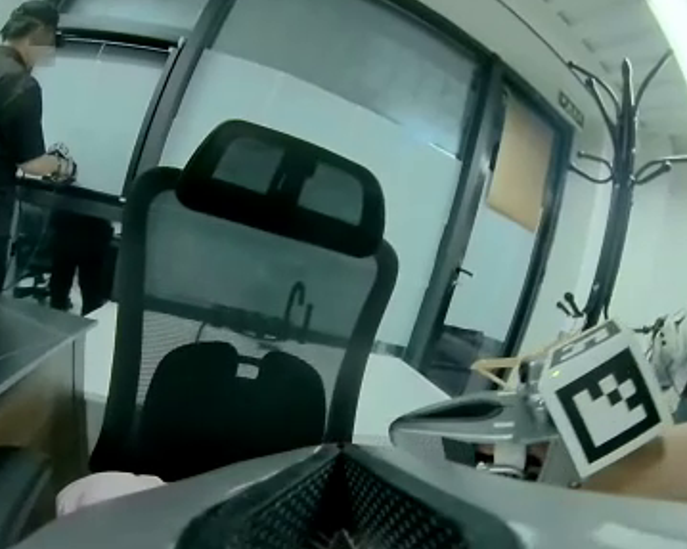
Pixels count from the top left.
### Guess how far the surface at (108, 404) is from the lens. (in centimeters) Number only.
33.9

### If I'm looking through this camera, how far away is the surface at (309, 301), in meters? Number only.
0.524

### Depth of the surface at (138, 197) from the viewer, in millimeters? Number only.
409

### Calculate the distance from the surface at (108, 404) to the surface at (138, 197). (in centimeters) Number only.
32.7

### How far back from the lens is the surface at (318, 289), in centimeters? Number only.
53.3

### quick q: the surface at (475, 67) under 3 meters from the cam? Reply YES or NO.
YES

